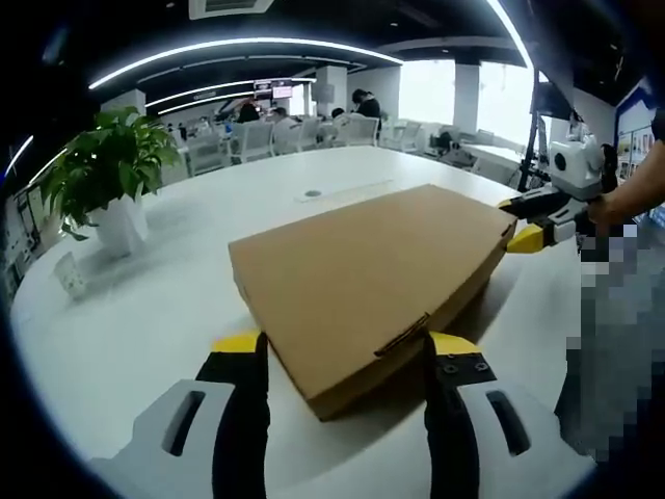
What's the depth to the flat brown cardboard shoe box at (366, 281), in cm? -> about 14.1 cm
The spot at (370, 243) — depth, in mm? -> about 178 mm
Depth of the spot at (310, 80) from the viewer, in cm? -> about 551.7 cm
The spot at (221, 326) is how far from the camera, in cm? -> about 20.7 cm
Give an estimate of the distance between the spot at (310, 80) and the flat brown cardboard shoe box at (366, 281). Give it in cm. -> about 745.3 cm
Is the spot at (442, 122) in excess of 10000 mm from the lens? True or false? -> false
